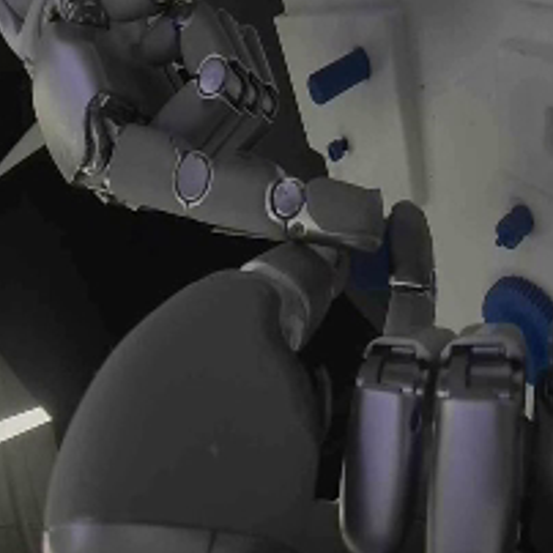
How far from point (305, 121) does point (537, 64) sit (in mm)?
237

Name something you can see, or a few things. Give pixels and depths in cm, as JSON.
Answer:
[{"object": "small blue peg", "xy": [338, 75], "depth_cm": 19.7}]

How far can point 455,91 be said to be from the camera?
167mm

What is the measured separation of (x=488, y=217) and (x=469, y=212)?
1.6 cm

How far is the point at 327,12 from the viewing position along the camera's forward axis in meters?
0.221

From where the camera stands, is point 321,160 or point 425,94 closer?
point 425,94

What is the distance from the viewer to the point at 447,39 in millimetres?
154

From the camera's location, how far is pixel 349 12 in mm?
199

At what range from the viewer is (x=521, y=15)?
111 millimetres

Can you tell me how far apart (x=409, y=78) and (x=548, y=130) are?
0.090 m

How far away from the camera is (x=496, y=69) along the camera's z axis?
0.444 feet

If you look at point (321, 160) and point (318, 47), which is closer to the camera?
point (318, 47)

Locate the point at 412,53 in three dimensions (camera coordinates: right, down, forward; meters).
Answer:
(0.072, -0.100, 0.181)

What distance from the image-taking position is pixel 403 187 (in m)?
0.234

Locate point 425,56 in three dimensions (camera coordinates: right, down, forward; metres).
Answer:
(0.077, -0.096, 0.174)

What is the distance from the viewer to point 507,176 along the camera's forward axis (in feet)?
0.522

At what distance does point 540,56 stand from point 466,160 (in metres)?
0.079
